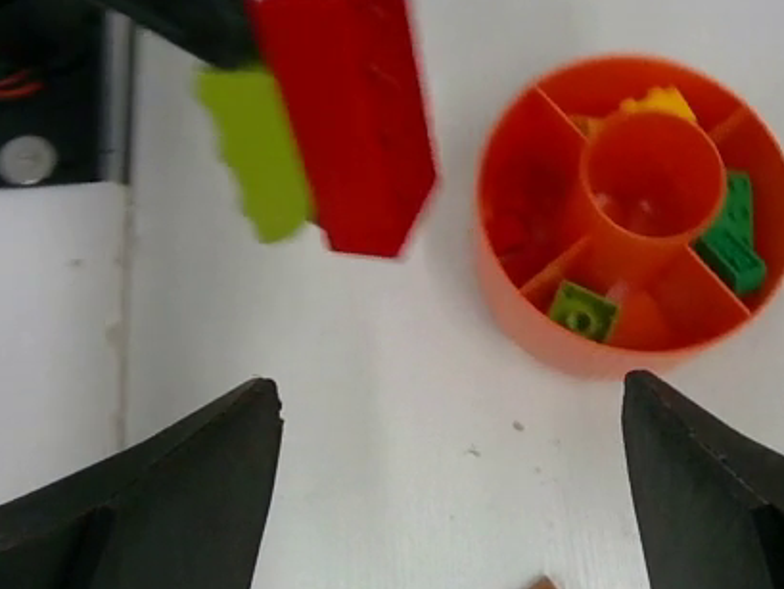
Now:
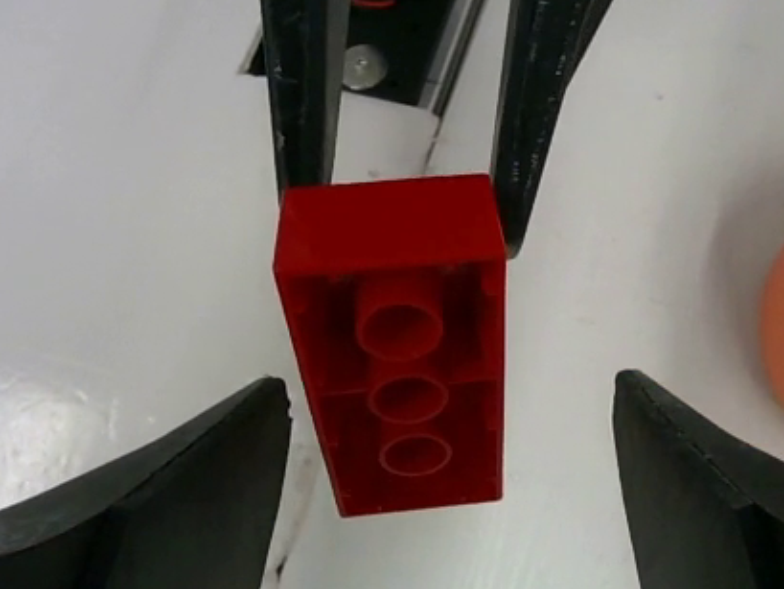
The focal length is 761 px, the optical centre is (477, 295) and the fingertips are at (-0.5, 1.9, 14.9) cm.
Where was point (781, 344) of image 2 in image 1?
[493, 297]
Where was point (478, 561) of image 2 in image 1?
[298, 579]
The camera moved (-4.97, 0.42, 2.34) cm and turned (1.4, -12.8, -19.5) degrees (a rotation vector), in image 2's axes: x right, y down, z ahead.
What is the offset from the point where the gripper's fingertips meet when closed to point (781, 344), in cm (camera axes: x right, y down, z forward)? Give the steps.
In image 1: (493, 297)
Lens distortion: small
With the camera's turn undone = (493, 297) rotated by (-1.4, 12.8, 19.5) degrees = (659, 350)
Disparity in x = 659 - 781 = -122 px
Pixels from centre = 659 - 477 = 182 px
Depth = (focal length * move right - pixels from centre * move ahead) / disparity = (761 * (-4.97) - 182 * 2.34) / (-122) = (-3782.17 - 425.88) / (-122) = -4208.05 / (-122) = 34.5 cm
Right of the camera = (x - centre x) * depth / focal length = (781 - 477) * 34.5 / 761 = 13.8 cm
Down from the camera = (y - centre y) * depth / focal length = (344 - 295) * 34.5 / 761 = 2.2 cm
From the fingertips = (right, down, depth) - fingertips = (13.8, 2.2, 34.5) - (-0.5, 1.9, 14.9) = (14.3, 0.3, 19.6) cm
Between the fingers? no
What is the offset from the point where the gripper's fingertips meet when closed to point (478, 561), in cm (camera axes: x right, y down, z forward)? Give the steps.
In image 1: (298, 579)
Lens distortion: small
With the camera's turn undone = (298, 579) rotated by (-1.4, 12.8, 19.5) degrees = (383, 543)
Disparity in x = 383 - 478 = -95 px
Pixels from centre = 383 - 477 = -94 px
Depth = (focal length * move right - pixels from centre * move ahead) / disparity = (761 * (-4.97) - (-94) * 2.34) / (-95) = (-3782.17 - (-219.96)) / (-95) = -3562.21 / (-95) = 37.5 cm
Right of the camera = (x - centre x) * depth / focal length = (478 - 477) * 37.5 / 761 = 0.0 cm
Down from the camera = (y - centre y) * depth / focal length = (561 - 295) * 37.5 / 761 = 13.1 cm
From the fingertips = (right, down, depth) - fingertips = (0.0, 13.1, 37.5) - (-0.5, 1.9, 14.9) = (0.5, 11.2, 22.6) cm
Between the fingers? no
